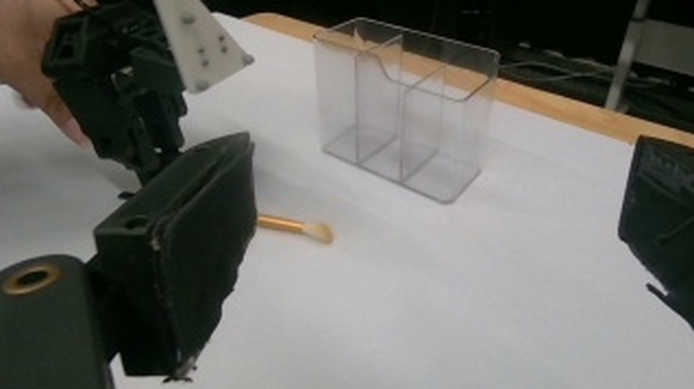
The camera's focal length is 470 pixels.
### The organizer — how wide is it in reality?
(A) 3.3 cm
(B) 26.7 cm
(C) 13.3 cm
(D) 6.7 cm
(C)

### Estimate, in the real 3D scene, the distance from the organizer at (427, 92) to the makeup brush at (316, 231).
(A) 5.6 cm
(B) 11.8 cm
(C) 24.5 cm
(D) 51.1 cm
(B)

